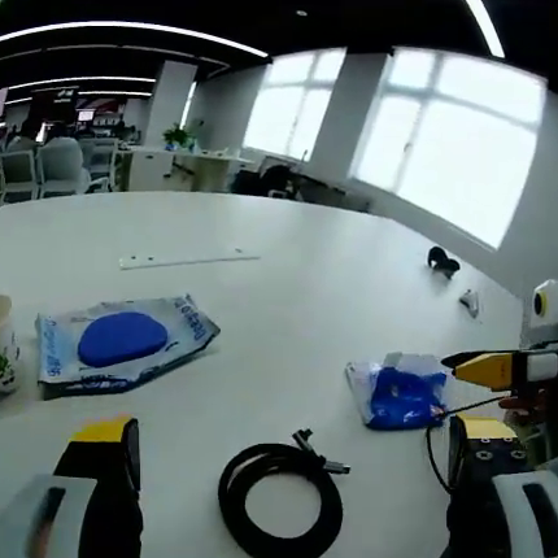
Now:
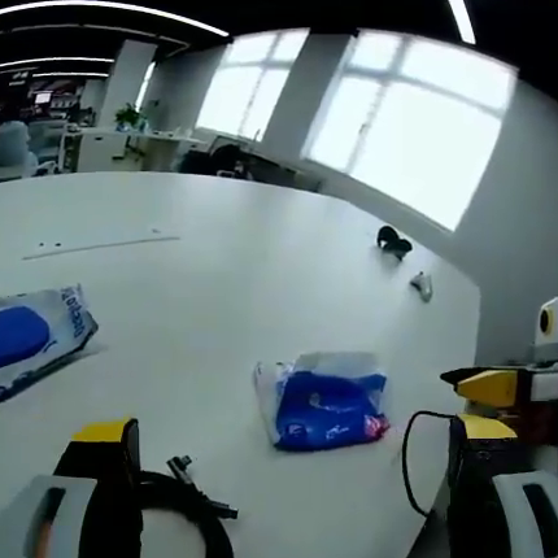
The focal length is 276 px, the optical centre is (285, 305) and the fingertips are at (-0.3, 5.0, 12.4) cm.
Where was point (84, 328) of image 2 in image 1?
[206, 332]
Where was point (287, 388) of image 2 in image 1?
[378, 379]
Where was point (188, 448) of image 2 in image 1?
[305, 424]
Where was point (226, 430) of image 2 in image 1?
[330, 412]
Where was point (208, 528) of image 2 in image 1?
[323, 486]
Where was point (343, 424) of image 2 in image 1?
[415, 411]
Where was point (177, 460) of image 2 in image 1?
[301, 432]
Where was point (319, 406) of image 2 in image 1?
[398, 396]
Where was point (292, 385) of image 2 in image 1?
[382, 377]
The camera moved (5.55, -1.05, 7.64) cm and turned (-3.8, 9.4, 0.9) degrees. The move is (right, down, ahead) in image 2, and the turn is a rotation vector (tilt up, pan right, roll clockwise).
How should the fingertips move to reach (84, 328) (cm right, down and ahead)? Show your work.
Match in image 1: (206, 332)
Lens distortion: too large to triangulate
Depth by eye ≈ 21.8 cm
Right of the camera ≈ -19.8 cm
Down from the camera ≈ 2.3 cm
Offset = (right, down, depth) - fingertips = (-19.8, 2.3, 21.8) - (-0.3, 5.0, 12.4) = (-19.5, -2.7, 9.4) cm
Between the fingers? no
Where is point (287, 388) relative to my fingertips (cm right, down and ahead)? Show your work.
Match in image 1: (378, 379)
Lens distortion: too large to triangulate
Depth by eye ≈ 23.6 cm
Right of the camera ≈ 0.2 cm
Down from the camera ≈ 7.3 cm
Offset = (right, down, depth) - fingertips = (0.2, 7.3, 23.6) - (-0.3, 5.0, 12.4) = (0.5, 2.3, 11.2) cm
Between the fingers? no
